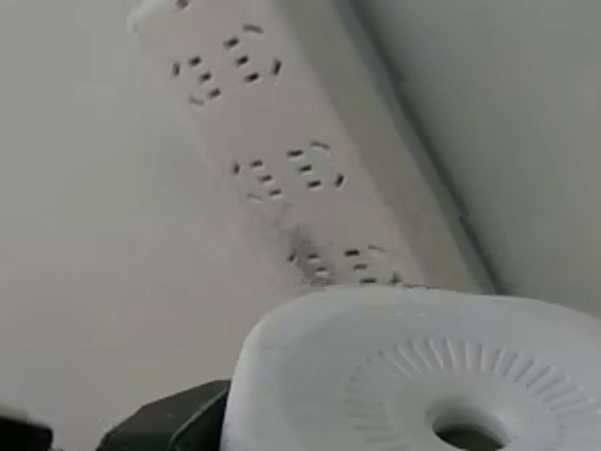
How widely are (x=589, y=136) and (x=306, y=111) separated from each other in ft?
0.311

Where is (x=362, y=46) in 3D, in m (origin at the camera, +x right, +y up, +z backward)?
(0.022, 0.060, -0.283)

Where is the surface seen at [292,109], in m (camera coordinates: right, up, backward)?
(-0.002, 0.039, -0.285)

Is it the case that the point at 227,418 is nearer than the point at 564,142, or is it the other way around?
the point at 227,418

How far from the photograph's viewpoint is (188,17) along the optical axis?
287 millimetres

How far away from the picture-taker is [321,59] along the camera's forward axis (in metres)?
0.273

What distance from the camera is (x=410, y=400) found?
0.092 m

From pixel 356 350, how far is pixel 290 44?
18.7 cm

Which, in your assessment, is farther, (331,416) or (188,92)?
(188,92)

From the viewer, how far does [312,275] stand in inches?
12.72

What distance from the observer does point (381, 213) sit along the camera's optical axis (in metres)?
0.289

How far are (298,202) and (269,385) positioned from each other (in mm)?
220

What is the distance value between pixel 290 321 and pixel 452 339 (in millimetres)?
21

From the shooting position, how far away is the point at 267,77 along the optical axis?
11.15 inches

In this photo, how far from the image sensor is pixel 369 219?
0.965 feet

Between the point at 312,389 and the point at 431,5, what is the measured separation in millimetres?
203

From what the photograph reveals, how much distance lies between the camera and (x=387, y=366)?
0.098 meters

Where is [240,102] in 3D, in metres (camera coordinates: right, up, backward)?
(-0.020, 0.043, -0.295)

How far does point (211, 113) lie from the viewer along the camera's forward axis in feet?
0.998
